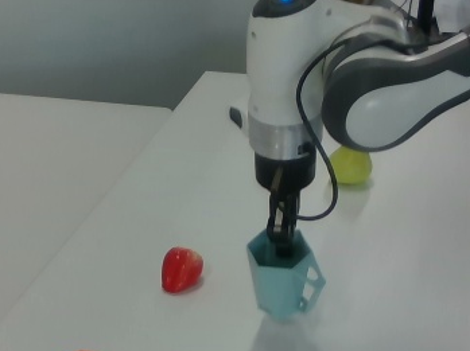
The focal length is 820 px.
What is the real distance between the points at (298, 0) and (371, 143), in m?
0.167
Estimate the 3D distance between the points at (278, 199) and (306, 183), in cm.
3.9
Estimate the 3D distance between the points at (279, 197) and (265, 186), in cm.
2.1
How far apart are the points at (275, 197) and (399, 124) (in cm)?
21.9
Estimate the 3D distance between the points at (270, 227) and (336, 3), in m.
0.274
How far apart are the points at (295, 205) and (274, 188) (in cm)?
4.6
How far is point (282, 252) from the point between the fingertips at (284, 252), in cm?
1.7
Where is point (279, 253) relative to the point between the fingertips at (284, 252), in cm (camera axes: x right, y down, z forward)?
-1.0, 0.3, -1.6
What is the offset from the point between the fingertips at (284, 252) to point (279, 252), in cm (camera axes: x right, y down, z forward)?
-1.0, 0.1, -1.8
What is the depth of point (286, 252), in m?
1.093
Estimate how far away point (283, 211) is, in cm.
101.5
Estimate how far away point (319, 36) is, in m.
0.866
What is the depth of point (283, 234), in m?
1.013
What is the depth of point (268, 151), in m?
0.956
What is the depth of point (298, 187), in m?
0.995
